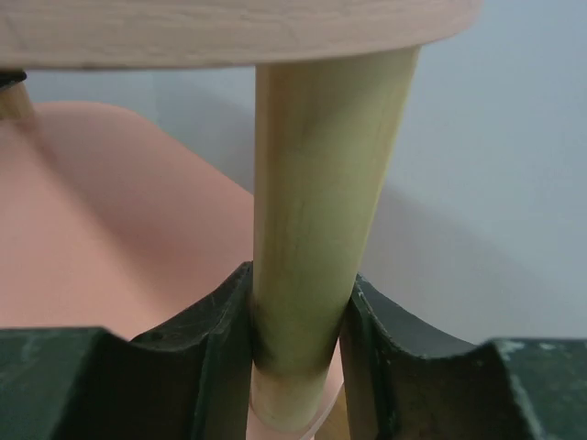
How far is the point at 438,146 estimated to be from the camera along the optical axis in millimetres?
266

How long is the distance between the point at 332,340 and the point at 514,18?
20.6 centimetres

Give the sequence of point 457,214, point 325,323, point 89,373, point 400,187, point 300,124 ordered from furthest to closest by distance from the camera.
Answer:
point 400,187
point 457,214
point 325,323
point 300,124
point 89,373

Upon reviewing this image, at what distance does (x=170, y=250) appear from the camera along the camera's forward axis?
228 millimetres

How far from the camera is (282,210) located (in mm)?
81

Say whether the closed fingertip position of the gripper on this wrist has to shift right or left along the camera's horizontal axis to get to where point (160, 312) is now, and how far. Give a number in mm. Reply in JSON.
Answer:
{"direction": "left", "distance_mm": 75}

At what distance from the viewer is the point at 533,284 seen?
10.02 inches

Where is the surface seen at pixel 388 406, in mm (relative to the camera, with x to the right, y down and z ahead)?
(16, 33, 65)

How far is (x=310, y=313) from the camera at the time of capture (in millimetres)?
103

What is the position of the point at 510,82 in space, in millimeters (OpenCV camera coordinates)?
(125, -86, 214)

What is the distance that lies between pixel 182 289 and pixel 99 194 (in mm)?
109

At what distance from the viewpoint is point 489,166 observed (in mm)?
244

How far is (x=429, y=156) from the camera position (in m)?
0.275

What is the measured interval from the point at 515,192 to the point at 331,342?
18.9 centimetres

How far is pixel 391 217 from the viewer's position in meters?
0.328

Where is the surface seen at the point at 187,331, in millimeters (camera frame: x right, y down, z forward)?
(-24, 23, 77)

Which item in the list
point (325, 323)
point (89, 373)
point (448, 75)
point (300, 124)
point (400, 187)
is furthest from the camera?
point (400, 187)

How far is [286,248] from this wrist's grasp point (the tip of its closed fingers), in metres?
0.063

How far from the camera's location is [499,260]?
0.266 meters

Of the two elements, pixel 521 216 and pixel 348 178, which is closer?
pixel 348 178

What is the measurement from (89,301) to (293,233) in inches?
6.42

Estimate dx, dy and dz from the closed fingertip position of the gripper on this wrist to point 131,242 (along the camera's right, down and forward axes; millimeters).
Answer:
(-107, -7, 80)

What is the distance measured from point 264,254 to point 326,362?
0.057m

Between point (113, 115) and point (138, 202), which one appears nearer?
point (138, 202)

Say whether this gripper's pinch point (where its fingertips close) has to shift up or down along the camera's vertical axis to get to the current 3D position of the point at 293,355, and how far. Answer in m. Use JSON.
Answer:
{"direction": "down", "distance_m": 0.024}

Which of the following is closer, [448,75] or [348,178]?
[348,178]

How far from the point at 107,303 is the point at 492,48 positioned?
266 millimetres
